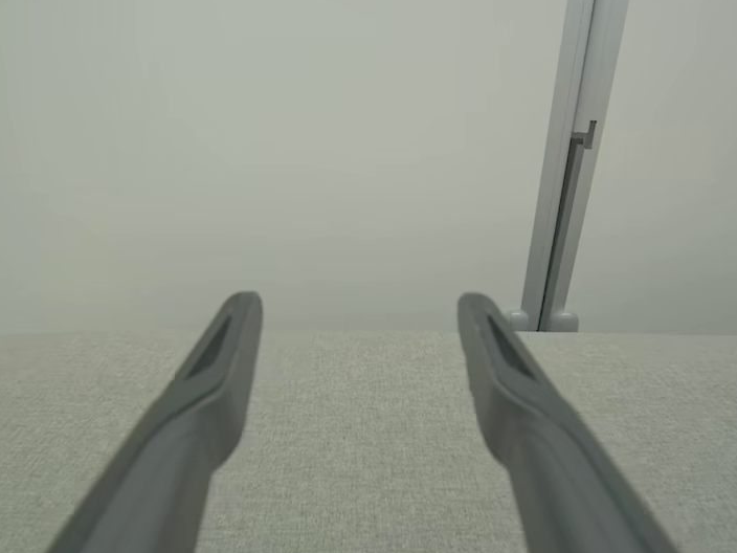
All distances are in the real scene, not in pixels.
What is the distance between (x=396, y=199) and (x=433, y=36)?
202 mm

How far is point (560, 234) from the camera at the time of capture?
704 millimetres

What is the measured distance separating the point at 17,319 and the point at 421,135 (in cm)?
66.2

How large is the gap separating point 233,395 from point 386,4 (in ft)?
1.982

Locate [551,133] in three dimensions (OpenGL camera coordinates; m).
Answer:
(0.230, 0.180, -0.635)

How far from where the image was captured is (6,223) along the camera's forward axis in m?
0.714

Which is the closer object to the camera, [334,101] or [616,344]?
[616,344]

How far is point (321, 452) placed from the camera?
290 millimetres

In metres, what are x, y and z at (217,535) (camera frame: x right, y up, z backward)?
(-0.070, -0.121, -0.240)

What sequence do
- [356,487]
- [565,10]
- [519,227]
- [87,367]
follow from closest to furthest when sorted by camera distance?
[356,487]
[87,367]
[565,10]
[519,227]

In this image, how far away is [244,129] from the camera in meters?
0.646

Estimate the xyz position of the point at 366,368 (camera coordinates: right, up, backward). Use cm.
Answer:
(-0.1, -6.6, -37.6)

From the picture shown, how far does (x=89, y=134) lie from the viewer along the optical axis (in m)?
0.657

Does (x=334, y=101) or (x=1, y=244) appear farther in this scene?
(x=1, y=244)

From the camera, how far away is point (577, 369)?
14.67 inches

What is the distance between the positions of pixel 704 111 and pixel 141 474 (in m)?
0.747

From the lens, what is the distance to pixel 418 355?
0.394 meters

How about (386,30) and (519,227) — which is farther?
(519,227)

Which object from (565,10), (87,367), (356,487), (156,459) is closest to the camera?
(156,459)

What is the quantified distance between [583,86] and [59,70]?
645mm

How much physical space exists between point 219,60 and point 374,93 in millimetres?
191

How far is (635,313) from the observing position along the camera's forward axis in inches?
29.12

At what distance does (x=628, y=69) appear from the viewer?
603mm
